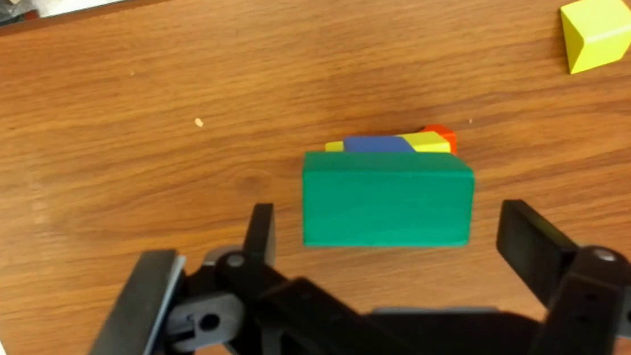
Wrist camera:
Relative to the camera, the yellow wedge near (604, 29) sits at a depth of 22 cm.
The spot at (519, 262) lies at roughly 15 cm from the camera.
When the spot at (237, 300) and the spot at (618, 136) are compared by distance to the camera, the closer is the spot at (237, 300).
In camera coordinates, the spot at (168, 227) has a depth of 28 cm.
The z-distance from the camera to the spot at (284, 263) is 29 cm.
A string stretched from the yellow wedge near (604, 29) to the spot at (284, 263) would measure 23 cm.
In this image, the depth of the spot at (202, 95) is roughly 25 cm.
The spot at (98, 133) is at a depth of 26 cm.
